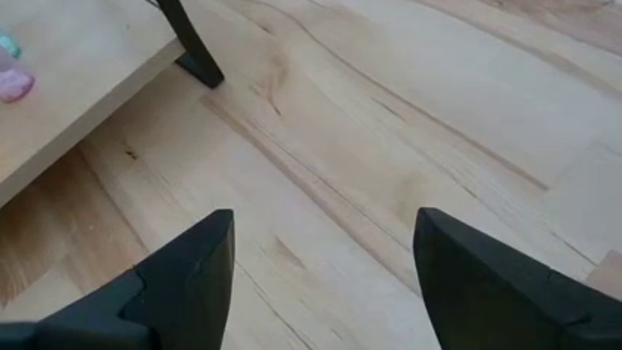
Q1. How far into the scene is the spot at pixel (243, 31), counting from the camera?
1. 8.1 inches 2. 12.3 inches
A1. 2. 12.3 inches

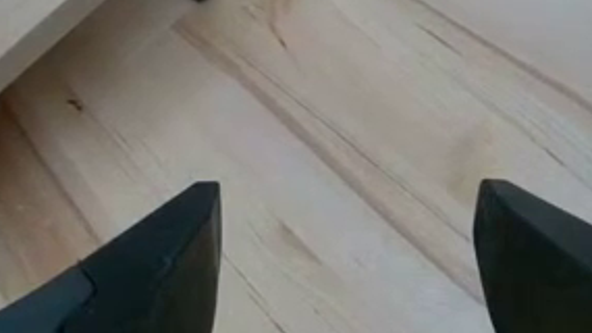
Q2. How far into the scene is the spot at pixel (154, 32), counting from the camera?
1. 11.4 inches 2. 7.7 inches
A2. 1. 11.4 inches

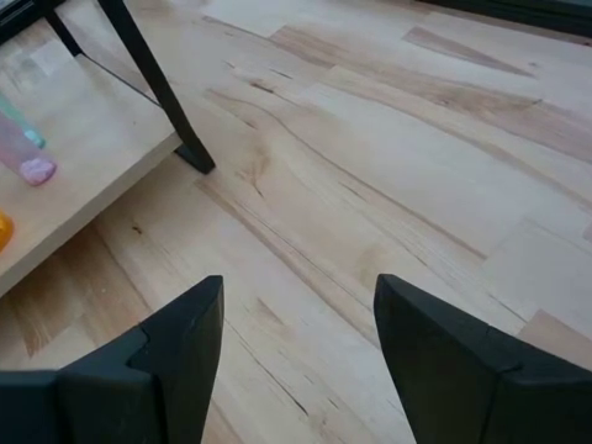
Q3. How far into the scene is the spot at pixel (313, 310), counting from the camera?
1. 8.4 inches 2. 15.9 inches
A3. 1. 8.4 inches

